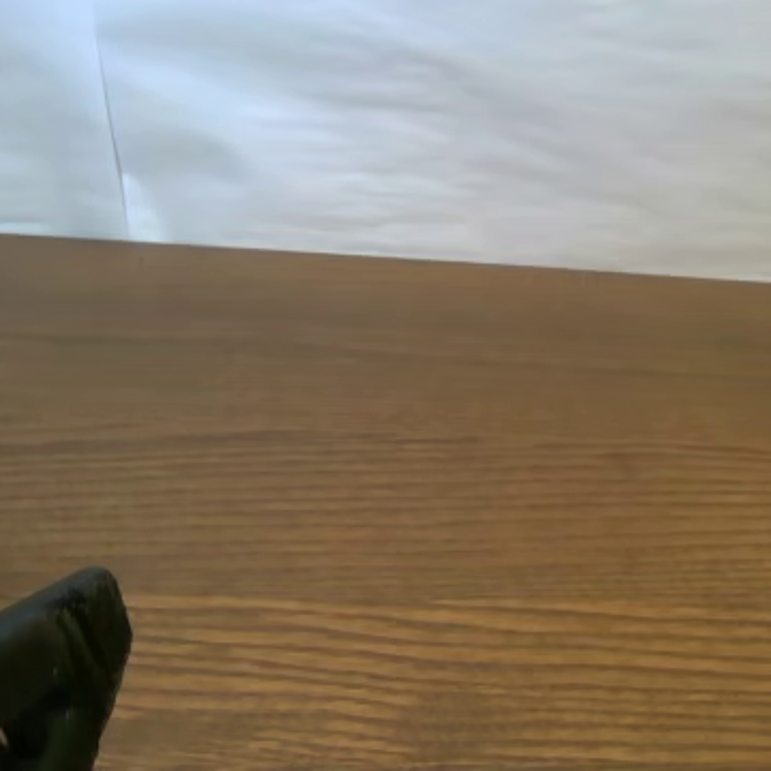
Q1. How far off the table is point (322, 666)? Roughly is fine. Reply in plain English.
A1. Relative to the table, the height of point (322, 666) is 0 in.

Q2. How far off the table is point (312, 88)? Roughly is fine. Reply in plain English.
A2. Relative to the table, the height of point (312, 88) is 5 in.

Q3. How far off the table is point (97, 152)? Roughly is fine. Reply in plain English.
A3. Point (97, 152) is 3 in above the table.

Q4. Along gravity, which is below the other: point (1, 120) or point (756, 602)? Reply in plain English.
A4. Of point (1, 120) and point (756, 602), point (756, 602) is lower.

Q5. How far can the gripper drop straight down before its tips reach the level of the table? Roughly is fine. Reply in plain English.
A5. The tool tip's height over the table is 7 in.

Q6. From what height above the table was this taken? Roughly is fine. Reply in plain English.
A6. The camera is 10 in above the table.

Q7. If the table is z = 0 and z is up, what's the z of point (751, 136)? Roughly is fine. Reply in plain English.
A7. Measured up from the table, point (751, 136) is at 5 in.

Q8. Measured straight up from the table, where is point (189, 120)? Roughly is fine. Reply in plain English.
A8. Measured up from the table, point (189, 120) is at 4 in.

